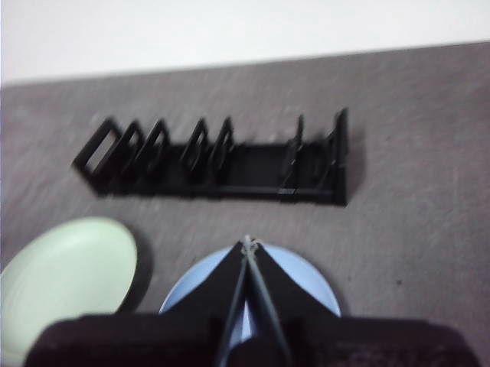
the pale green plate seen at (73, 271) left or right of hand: Left
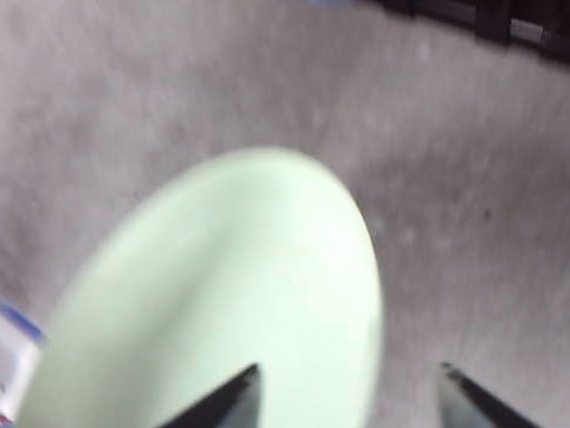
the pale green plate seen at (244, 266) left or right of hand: Left
